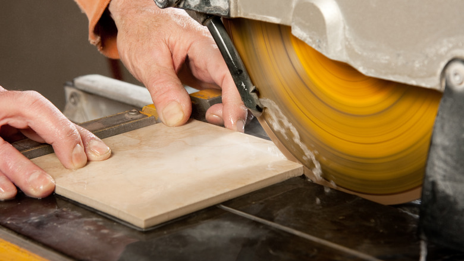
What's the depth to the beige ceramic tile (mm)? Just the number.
567
